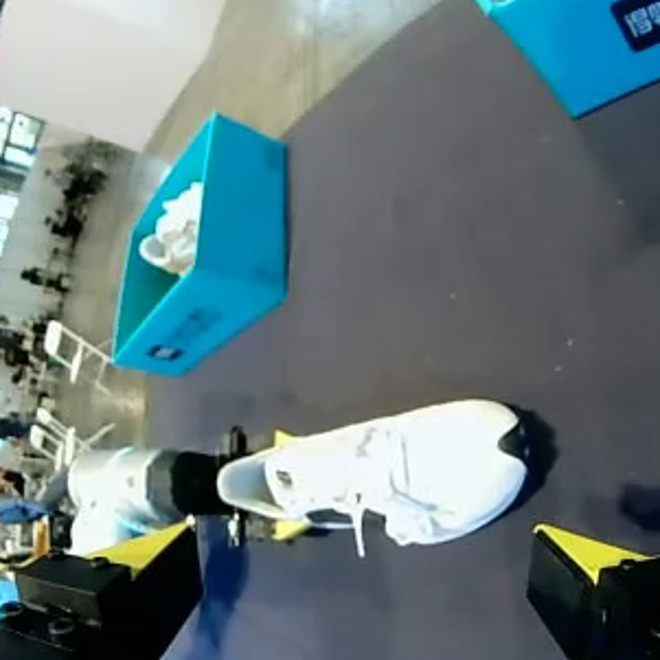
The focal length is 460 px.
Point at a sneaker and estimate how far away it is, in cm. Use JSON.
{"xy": [435, 472], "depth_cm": 30.9}
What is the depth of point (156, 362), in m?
0.761
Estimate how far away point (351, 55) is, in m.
2.134
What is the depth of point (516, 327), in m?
0.358
